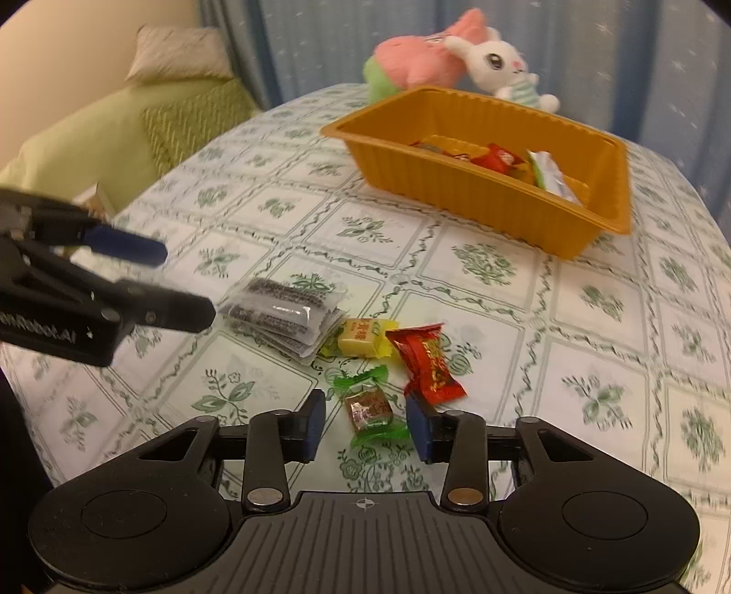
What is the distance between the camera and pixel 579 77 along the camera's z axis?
17.87 inches

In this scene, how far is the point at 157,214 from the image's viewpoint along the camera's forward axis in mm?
335

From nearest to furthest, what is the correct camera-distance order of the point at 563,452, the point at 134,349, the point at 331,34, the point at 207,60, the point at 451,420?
the point at 563,452 → the point at 451,420 → the point at 134,349 → the point at 331,34 → the point at 207,60

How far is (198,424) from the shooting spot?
8.2cm

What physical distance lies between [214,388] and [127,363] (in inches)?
3.30

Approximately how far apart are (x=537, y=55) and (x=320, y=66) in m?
0.737

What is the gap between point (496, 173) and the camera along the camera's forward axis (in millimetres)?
213

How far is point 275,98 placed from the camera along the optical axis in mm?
1179

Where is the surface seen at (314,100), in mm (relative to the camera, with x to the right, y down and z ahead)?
(-99, -426, 572)

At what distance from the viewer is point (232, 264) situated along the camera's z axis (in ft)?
0.860

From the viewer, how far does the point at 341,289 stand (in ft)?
0.775

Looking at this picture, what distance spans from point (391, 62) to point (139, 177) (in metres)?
1.075

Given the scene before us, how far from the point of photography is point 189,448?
0.070 metres

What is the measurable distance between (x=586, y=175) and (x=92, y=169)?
1.357 m

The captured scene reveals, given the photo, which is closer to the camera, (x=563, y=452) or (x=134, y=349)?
(x=563, y=452)

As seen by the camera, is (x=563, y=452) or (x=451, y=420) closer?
(x=563, y=452)

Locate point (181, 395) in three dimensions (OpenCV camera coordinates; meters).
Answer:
(-0.115, 0.049, 0.188)

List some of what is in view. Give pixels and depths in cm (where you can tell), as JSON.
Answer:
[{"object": "green candy", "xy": [370, 409], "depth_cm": 16.3}, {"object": "bed", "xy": [92, 137]}]
